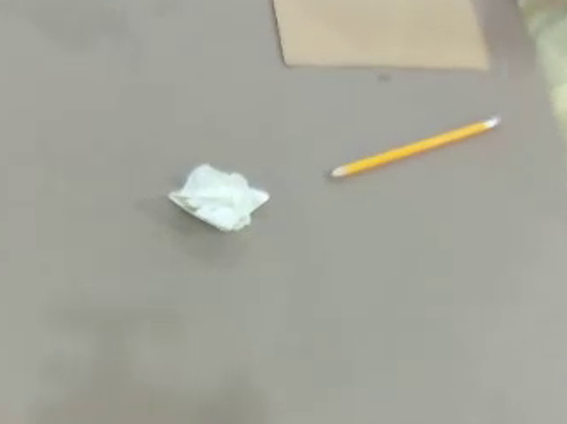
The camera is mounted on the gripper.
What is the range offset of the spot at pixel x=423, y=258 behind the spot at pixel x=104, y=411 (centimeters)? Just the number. 9.7
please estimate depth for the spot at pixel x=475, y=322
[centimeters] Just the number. 50.9
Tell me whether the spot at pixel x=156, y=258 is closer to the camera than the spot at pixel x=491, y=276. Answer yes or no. Yes
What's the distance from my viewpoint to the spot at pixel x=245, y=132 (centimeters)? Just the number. 50.0
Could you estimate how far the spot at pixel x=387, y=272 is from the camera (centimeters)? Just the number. 49.9
